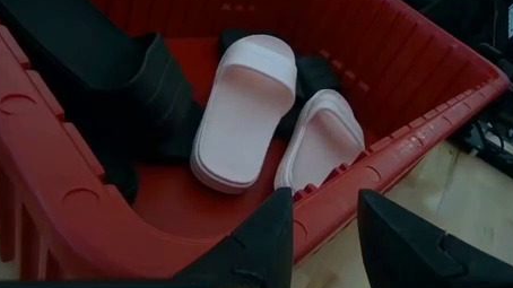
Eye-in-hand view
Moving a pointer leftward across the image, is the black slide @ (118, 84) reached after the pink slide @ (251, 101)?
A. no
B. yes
B

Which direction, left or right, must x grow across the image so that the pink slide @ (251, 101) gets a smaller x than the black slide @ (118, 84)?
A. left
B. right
A

